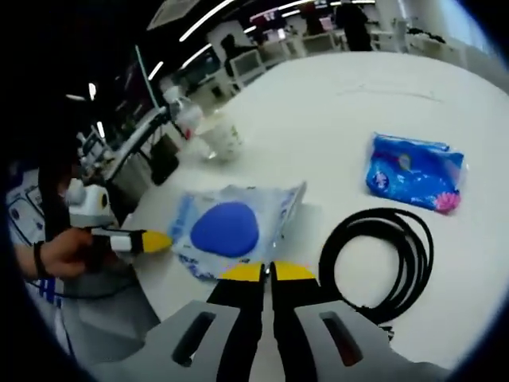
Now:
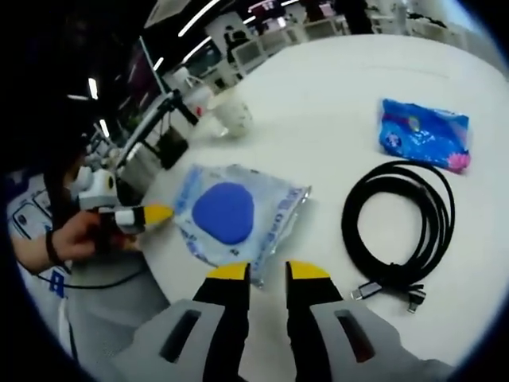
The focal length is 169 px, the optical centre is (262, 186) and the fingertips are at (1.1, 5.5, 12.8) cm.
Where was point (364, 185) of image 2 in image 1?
[345, 229]
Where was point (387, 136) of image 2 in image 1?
[375, 176]
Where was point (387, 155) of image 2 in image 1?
[372, 196]
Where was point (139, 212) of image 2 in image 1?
[137, 238]
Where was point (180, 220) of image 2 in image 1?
[178, 247]
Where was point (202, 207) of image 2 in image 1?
[200, 230]
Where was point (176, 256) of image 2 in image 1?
[176, 281]
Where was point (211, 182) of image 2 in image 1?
[206, 206]
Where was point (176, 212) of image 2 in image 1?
[174, 241]
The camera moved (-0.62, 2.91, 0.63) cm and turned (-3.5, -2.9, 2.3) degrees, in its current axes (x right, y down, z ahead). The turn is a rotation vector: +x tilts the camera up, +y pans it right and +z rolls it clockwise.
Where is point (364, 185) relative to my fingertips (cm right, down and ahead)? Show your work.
In image 1: (345, 229)
Lens distortion: too large to triangulate
Estimated depth: about 13.5 cm
Right of the camera: about 9.4 cm
Down from the camera: about 0.0 cm
Offset = (right, down, depth) - fingertips = (9.4, 0.0, 13.5) - (1.1, 5.5, 12.8) = (8.3, -5.5, 0.7) cm
Between the fingers? no
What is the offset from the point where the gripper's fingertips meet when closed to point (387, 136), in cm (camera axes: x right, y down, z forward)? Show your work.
In image 1: (375, 176)
Lens distortion: too large to triangulate
Estimated depth: about 14.2 cm
Right of the camera: about 13.7 cm
Down from the camera: about -5.5 cm
Offset = (right, down, depth) - fingertips = (13.7, -5.5, 14.2) - (1.1, 5.5, 12.8) = (12.6, -11.0, 1.4) cm
Between the fingers? no
